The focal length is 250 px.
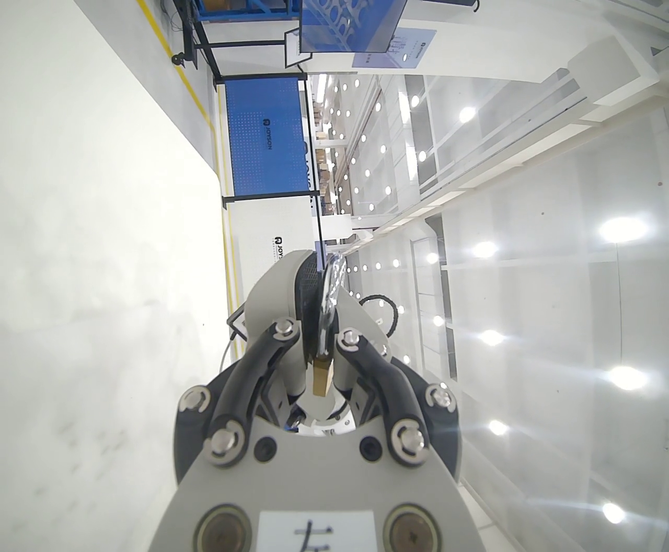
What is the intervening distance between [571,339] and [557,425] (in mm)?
1705

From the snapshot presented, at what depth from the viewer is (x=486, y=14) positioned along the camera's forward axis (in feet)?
8.221

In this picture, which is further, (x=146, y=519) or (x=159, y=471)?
(x=159, y=471)

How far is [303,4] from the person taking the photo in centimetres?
177.3

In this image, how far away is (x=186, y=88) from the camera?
6.891 ft

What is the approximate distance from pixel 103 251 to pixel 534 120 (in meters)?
6.228

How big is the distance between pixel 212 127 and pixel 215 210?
2970mm

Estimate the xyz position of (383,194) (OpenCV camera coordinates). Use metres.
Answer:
(1.617, -2.244, 6.838)

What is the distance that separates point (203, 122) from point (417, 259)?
579.3 cm

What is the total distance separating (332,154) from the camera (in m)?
7.145

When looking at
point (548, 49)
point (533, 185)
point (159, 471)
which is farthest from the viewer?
point (533, 185)

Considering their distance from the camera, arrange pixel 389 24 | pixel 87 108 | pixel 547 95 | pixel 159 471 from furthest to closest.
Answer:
pixel 547 95, pixel 389 24, pixel 159 471, pixel 87 108

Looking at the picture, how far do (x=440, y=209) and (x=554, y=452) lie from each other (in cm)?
563.1

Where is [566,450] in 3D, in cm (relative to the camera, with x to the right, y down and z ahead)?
(452.1, 327.8, 422.1)

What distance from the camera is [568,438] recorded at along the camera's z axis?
422.8 cm

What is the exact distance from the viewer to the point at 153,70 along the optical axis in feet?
5.070

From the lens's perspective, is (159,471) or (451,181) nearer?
(159,471)

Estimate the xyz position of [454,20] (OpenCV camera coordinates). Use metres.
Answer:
(1.421, -2.798, 2.490)

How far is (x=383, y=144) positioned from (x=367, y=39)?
4.610 metres

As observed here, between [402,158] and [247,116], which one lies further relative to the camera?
[402,158]

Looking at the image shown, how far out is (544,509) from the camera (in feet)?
14.360

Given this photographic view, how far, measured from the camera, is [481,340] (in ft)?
18.468

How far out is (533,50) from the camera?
9.254ft
